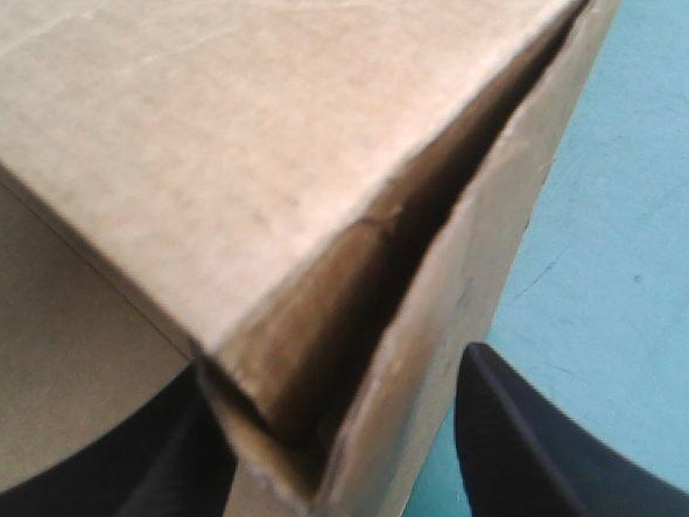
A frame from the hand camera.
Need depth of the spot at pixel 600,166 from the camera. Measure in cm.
That's 28.4 cm.
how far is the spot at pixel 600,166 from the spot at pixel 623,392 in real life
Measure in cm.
Straight line: 10.9 cm.
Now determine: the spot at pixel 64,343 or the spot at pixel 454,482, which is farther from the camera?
The spot at pixel 64,343 is further away.
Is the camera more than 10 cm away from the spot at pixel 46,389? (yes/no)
Yes.
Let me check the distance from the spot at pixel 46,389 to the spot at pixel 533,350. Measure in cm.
Best guess: 21.7 cm.
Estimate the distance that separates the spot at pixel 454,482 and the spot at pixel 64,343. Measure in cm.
They're about 18.5 cm apart.
